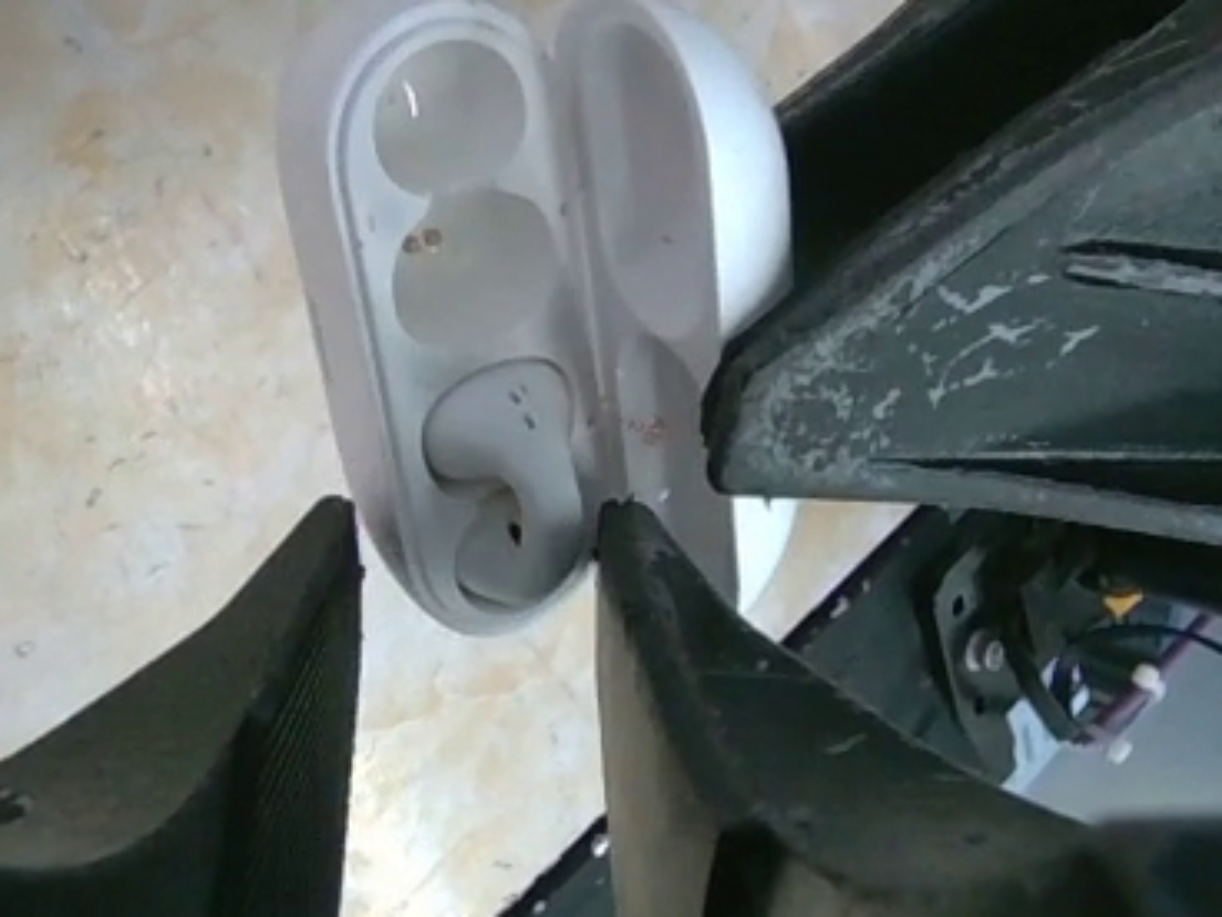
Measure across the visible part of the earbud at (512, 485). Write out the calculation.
True span ≈ 2.5 cm
Endpoints: (483, 370), (541, 599)
Span in the image = √((541 − 483)² + (599 − 370)²) = 236 px
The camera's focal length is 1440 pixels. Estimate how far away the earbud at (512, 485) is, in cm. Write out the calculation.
Depth = focal length × true span / span in the image = 1440 × 2.5 / 236 = 15.3 cm
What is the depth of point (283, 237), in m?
0.27
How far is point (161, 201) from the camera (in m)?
0.25
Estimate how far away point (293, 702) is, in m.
0.09
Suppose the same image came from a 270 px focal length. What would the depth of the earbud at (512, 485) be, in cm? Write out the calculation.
Depth = focal length × true span / span in the image = 270 × 2.5 / 236 = 2.9 cm
